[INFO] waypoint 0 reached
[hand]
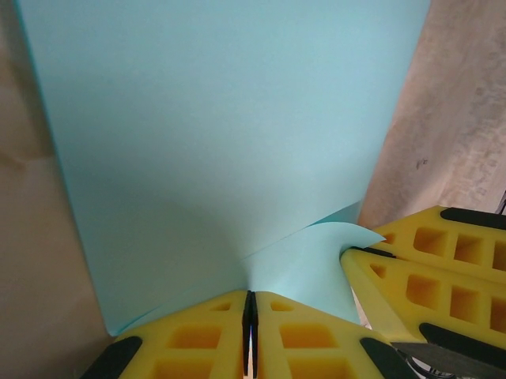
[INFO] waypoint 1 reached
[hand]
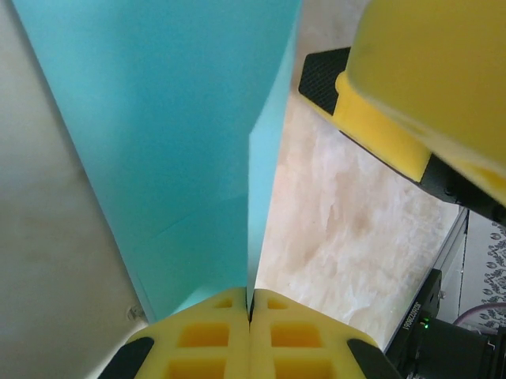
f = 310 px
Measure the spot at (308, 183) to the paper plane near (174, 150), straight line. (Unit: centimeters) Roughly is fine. 8
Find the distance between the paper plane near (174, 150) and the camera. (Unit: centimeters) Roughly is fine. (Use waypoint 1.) 9
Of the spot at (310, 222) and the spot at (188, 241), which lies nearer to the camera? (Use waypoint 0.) spot at (188, 241)
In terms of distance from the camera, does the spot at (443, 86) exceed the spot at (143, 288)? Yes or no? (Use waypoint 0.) yes
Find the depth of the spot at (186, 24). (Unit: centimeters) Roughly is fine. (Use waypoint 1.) 8
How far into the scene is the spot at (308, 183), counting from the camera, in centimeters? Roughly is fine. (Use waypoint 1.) 15
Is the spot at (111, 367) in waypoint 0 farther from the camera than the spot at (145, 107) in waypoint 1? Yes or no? no
